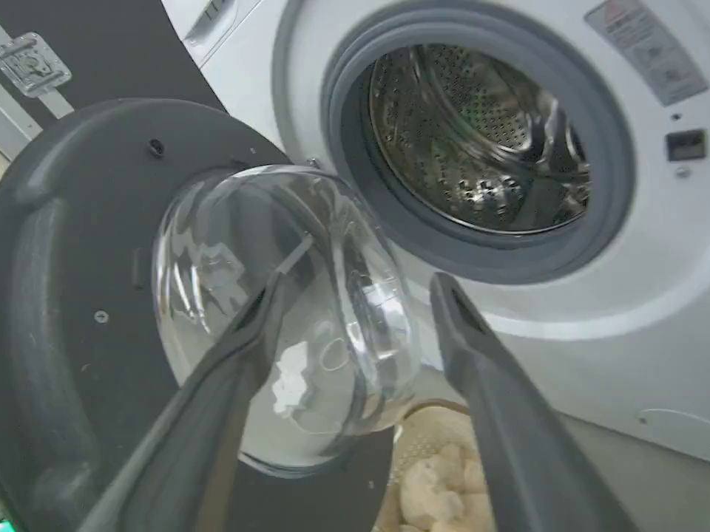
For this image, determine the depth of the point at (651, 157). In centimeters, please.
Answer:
27.3 centimeters
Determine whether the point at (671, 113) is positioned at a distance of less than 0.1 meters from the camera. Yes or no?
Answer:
No
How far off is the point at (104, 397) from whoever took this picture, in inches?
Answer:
7.2 inches
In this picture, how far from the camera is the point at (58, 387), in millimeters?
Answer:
172 millimeters
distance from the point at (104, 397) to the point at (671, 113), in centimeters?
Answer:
39.2 centimeters
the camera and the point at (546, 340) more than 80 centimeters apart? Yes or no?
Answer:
No
